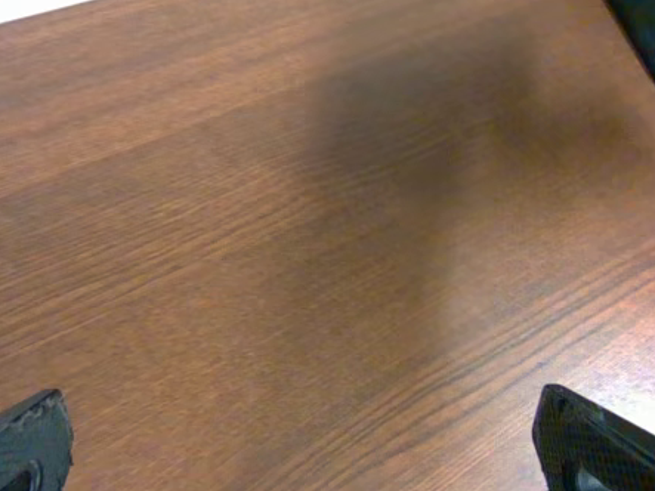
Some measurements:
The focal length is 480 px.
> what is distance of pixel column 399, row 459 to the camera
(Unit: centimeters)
about 28.8 centimetres
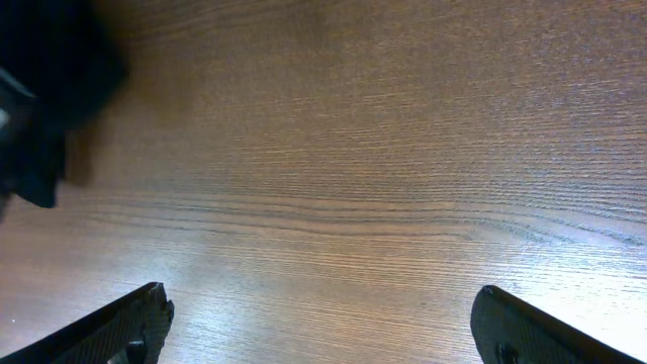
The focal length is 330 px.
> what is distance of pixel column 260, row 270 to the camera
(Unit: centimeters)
about 29.5 centimetres
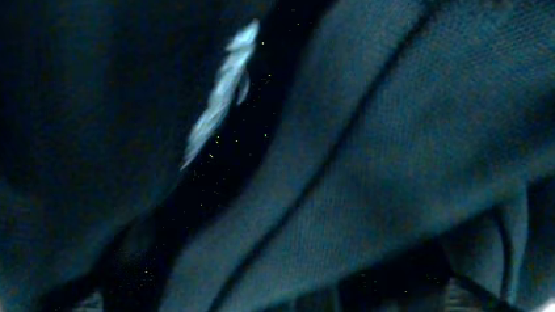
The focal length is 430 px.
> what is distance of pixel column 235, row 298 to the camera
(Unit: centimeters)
about 10.0 centimetres
